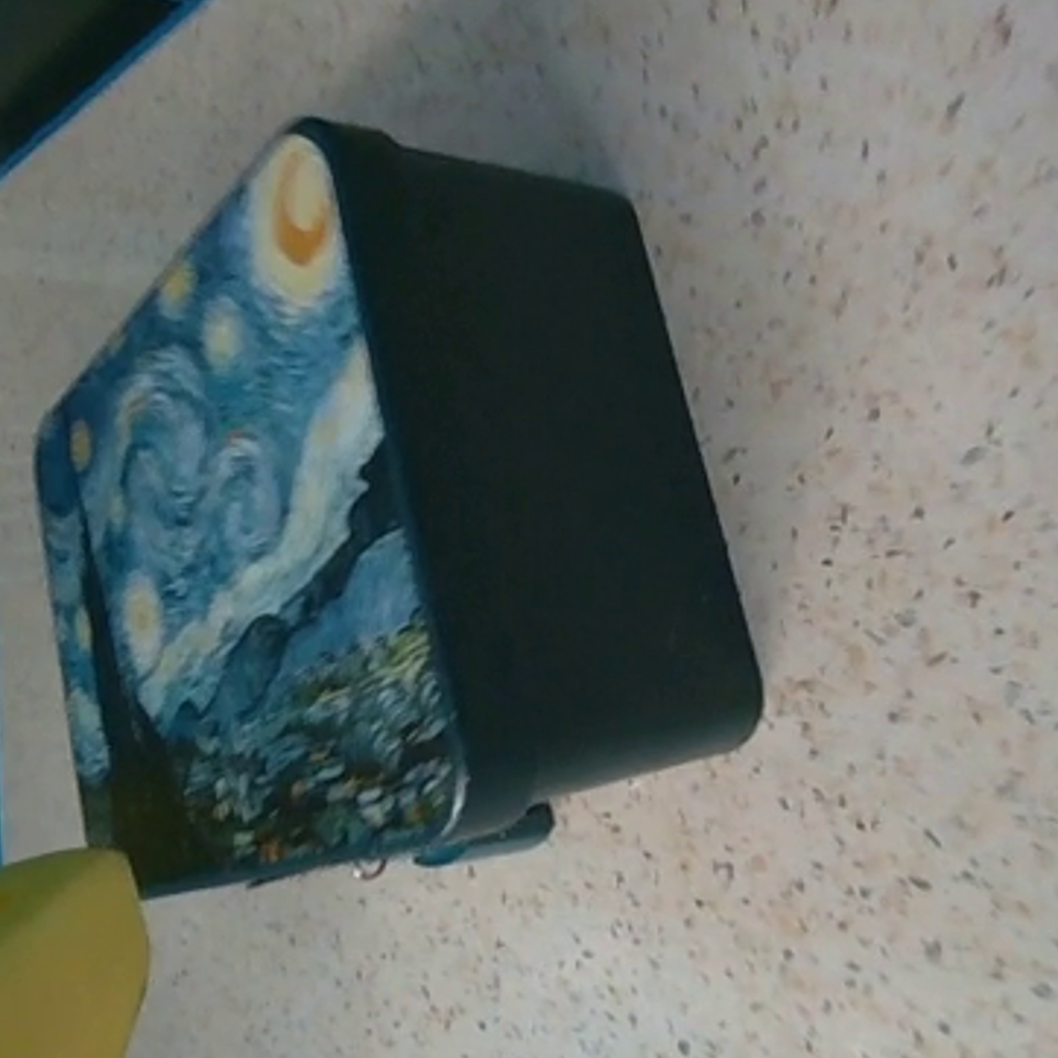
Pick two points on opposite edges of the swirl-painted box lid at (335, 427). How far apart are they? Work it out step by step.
Actual size ≈ 12.6 cm
Opposite edges: (263, 159), (446, 839)
Size in pixels = sqrt((446 - 263)^2 + (839 - 159)^2) = 704 px
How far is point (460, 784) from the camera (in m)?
0.18
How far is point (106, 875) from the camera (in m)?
0.09
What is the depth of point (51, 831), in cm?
54.8
